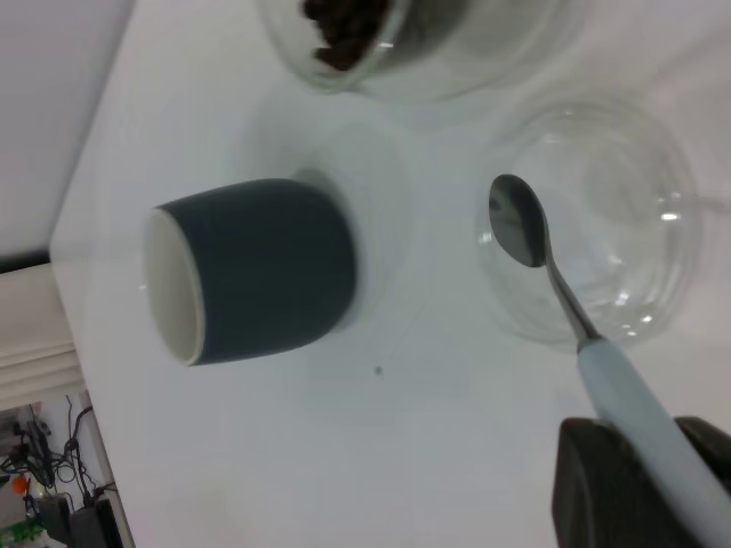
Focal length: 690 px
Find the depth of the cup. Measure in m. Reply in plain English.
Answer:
Measured from the camera, the cup is 0.323 meters away.
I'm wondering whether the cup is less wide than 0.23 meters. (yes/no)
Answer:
yes
